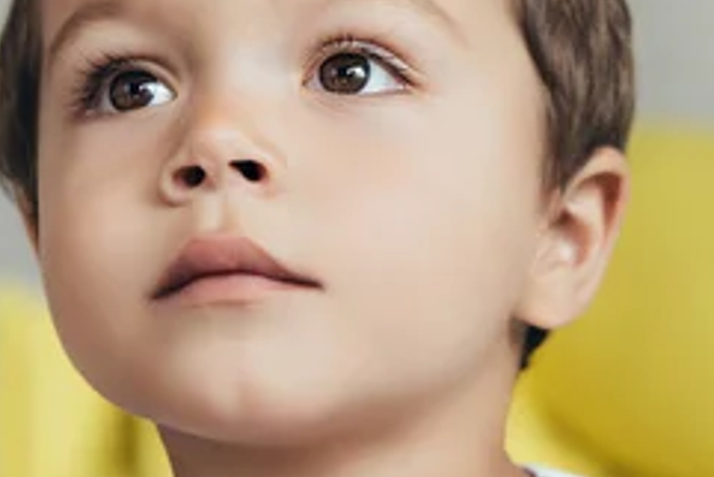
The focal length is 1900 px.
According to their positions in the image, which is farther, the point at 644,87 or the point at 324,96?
the point at 644,87

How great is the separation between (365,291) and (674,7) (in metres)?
2.03

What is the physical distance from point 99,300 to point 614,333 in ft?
4.86

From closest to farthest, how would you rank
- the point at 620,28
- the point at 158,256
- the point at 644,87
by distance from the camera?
the point at 158,256
the point at 620,28
the point at 644,87

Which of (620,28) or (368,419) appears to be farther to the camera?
(620,28)

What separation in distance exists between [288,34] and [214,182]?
5cm

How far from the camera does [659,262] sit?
202cm

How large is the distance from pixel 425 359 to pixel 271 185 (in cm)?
7

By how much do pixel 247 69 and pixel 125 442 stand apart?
146cm

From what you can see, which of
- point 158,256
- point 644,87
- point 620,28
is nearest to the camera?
point 158,256

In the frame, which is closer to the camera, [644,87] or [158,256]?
[158,256]

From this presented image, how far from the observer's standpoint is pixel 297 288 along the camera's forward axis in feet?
1.78

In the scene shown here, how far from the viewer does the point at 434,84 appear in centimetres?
58

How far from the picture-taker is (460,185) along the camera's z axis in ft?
1.88

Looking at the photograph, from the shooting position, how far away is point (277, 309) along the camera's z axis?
541mm

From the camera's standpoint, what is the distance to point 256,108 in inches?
21.7

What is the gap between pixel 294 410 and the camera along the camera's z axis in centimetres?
55

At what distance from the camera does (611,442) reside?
199cm

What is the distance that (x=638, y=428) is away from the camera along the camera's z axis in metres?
1.96

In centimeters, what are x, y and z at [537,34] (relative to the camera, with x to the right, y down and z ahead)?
(6, -7, 63)

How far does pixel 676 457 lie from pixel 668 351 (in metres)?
0.11

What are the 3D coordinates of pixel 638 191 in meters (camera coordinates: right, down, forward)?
(0.31, -0.05, 2.09)

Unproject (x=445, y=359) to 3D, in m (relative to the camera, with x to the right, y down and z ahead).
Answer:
(0.03, 0.04, 0.58)
